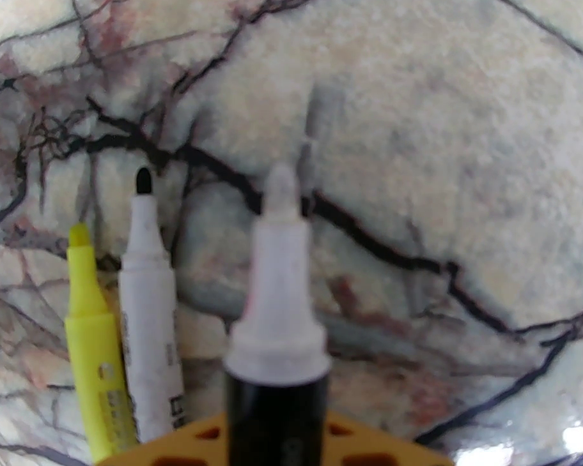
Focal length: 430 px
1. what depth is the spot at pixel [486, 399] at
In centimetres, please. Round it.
9 cm
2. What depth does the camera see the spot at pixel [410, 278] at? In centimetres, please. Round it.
10 cm
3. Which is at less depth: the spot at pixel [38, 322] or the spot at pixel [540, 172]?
the spot at pixel [540, 172]
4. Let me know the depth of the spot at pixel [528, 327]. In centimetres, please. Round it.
9 cm
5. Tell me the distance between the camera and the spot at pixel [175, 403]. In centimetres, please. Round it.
10 cm
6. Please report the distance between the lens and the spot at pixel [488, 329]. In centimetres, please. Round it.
10 cm
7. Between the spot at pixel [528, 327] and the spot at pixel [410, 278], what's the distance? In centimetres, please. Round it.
3 cm
